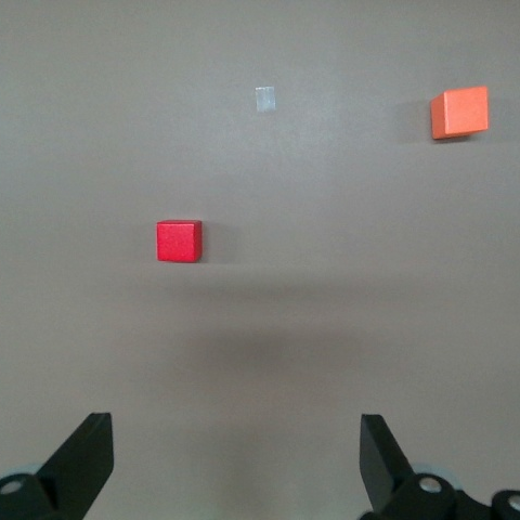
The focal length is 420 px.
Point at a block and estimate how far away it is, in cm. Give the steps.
Pixel: (459, 108)
Edge pixels: (457, 88), (463, 136)
Span in pixels = sqrt((463 - 457)**2 + (136 - 88)**2) = 48 px
Real span ~ 5.4 cm
Depth = focal length * real span / span in pixels = 420 * 5.4 / 48 = 47.2 cm
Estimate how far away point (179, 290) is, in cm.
57.9
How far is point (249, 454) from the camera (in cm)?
61.3
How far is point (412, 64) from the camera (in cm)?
51.4
